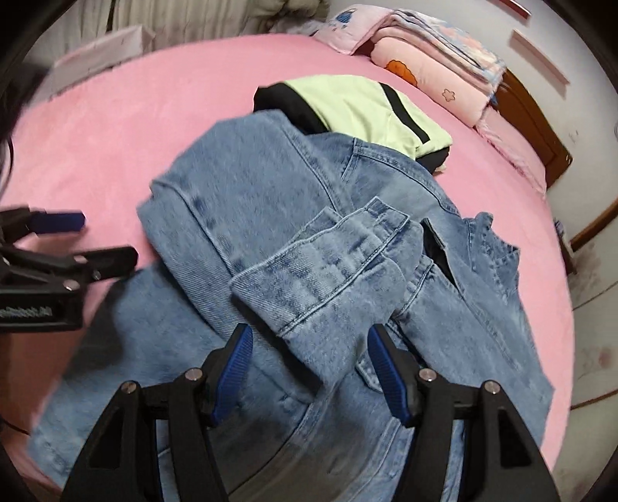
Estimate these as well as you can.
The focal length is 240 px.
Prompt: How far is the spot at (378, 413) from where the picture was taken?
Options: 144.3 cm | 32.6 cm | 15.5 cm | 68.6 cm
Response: 15.5 cm

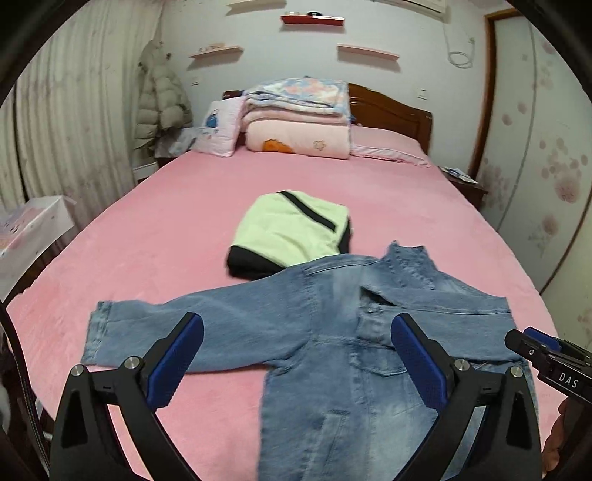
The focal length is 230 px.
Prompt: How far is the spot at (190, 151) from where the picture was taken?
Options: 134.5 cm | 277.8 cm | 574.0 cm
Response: 134.5 cm

